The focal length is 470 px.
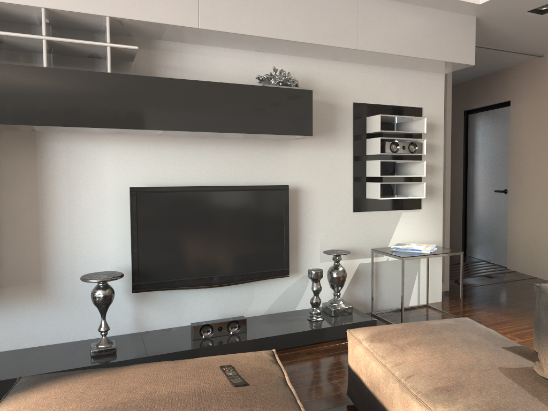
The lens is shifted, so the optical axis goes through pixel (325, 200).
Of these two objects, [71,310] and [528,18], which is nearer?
[71,310]

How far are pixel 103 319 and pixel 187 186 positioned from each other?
0.97m

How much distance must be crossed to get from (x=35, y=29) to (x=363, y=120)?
7.71ft

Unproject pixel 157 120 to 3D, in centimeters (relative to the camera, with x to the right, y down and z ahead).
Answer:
(-102, -49, 285)

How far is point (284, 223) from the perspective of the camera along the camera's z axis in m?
3.51

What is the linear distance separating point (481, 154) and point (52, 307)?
5358 mm

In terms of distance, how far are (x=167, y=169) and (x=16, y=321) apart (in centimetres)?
131

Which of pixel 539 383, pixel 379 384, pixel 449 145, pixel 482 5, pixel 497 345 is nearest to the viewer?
pixel 539 383

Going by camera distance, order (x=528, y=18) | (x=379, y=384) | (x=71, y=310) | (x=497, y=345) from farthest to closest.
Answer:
(x=528, y=18) → (x=71, y=310) → (x=497, y=345) → (x=379, y=384)

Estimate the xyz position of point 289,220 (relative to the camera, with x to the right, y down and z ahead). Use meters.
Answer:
(-0.29, 0.16, 3.67)

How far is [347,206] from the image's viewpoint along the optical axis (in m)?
3.90

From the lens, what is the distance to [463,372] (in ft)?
6.00

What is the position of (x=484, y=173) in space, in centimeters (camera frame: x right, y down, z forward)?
(216, -37, 639)

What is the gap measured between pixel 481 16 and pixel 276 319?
2970mm

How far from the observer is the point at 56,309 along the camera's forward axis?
9.84 ft

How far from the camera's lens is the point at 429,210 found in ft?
14.0

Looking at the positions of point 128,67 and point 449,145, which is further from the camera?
point 449,145

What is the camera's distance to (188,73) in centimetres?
328

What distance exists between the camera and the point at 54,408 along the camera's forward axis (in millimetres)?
1546

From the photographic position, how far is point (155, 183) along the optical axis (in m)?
3.22

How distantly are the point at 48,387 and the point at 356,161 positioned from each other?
8.90ft

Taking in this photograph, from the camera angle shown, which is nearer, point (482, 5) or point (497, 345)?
point (497, 345)

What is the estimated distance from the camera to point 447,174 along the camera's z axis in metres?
4.71
